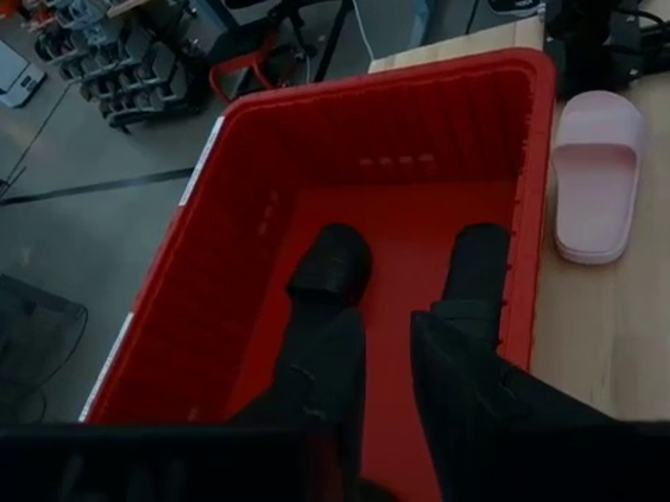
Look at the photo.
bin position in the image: (246, 239)
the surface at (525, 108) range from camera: 50.0 cm
